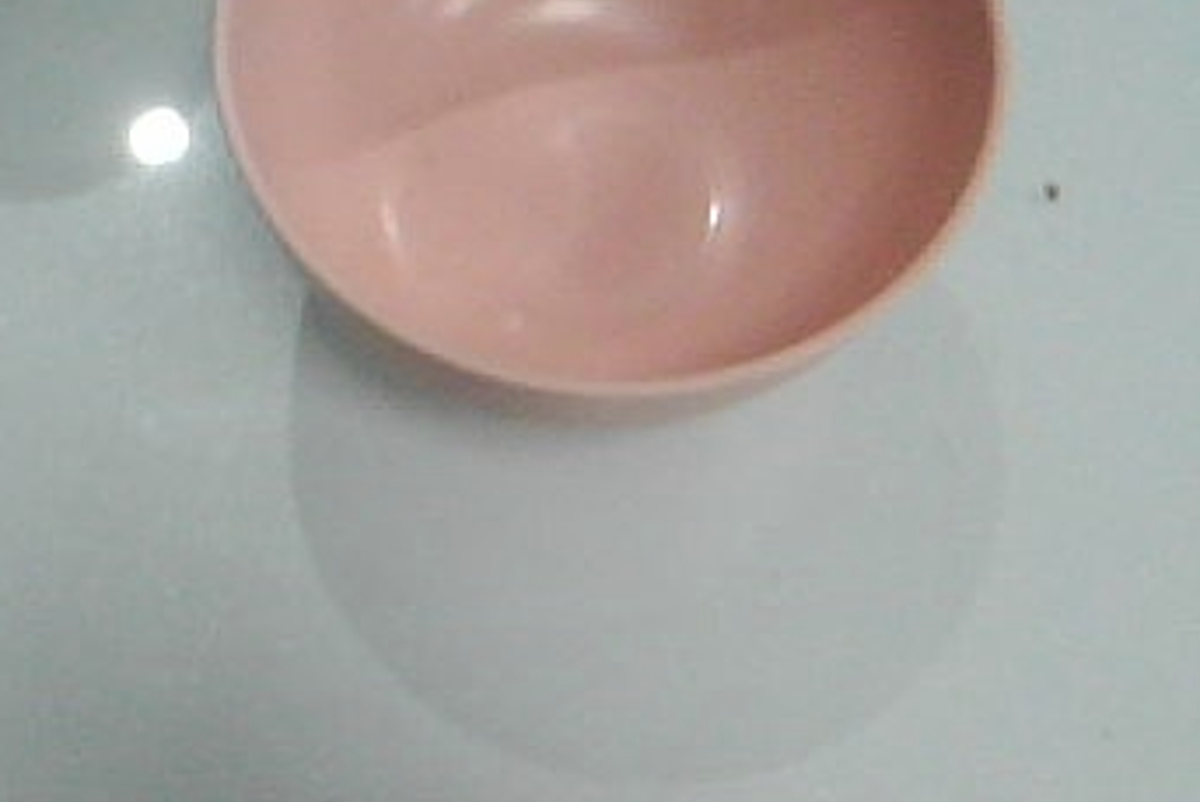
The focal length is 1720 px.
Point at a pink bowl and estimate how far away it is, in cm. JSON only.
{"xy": [606, 50], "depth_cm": 33.6}
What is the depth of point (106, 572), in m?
0.326
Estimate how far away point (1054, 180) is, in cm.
35.1
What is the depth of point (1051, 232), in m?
0.346
